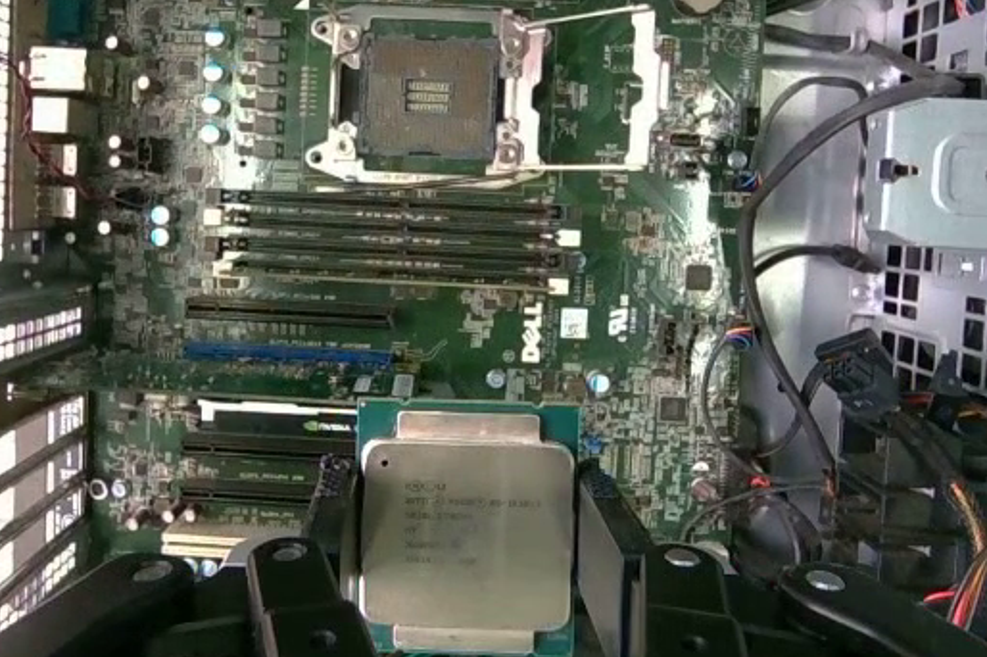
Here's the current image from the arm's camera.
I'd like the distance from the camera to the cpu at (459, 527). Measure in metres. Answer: 0.152
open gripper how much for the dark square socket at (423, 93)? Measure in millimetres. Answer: 58
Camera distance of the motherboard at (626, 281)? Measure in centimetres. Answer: 33.2
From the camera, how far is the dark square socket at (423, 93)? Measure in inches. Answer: 12.9
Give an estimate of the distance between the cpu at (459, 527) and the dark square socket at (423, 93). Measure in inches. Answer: 8.4
